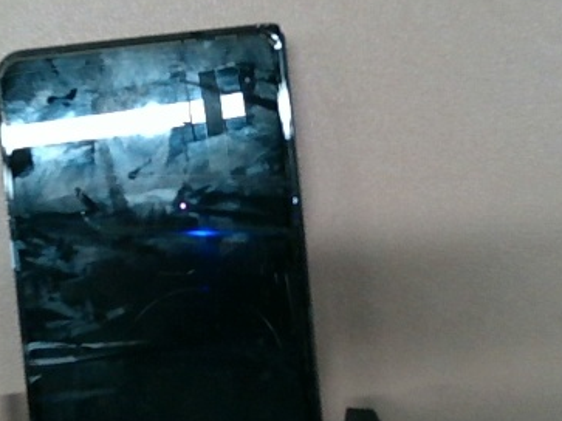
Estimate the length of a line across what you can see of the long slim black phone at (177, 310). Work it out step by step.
Real size ≈ 7.0 cm
Edge pixels: (22, 327), (308, 297)
Size in the image = √((308 − 22)² + (327 − 297)²) = 288 px
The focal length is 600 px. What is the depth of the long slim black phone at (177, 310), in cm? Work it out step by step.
Depth = focal length × real size ÷ size in the image = 600 × 7.0 ÷ 288 = 14.6 cm
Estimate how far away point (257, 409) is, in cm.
14.5
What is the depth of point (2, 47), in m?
0.156
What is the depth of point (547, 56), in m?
0.156
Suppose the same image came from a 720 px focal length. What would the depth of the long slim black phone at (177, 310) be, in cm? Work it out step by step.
Depth = focal length × real size ÷ size in the image = 720 × 7.0 ÷ 288 = 17.5 cm
